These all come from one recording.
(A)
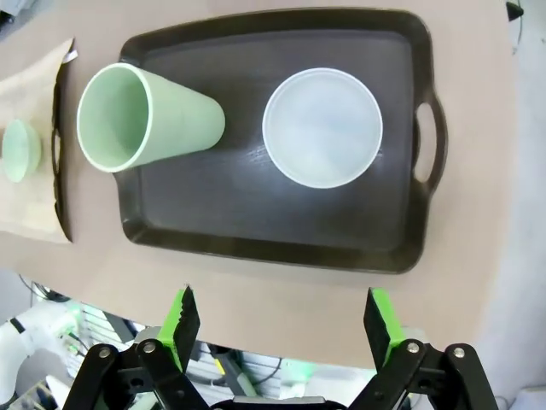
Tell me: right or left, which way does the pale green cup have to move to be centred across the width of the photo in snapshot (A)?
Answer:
right
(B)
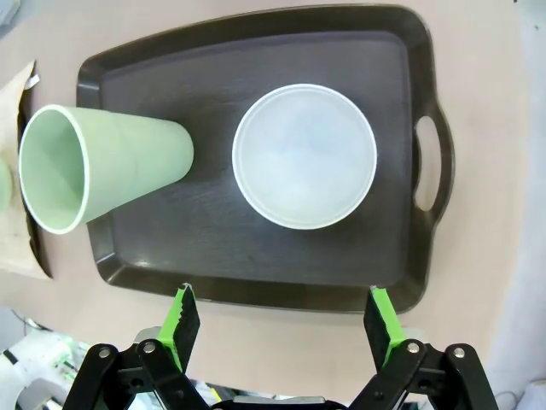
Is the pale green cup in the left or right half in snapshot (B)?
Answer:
left
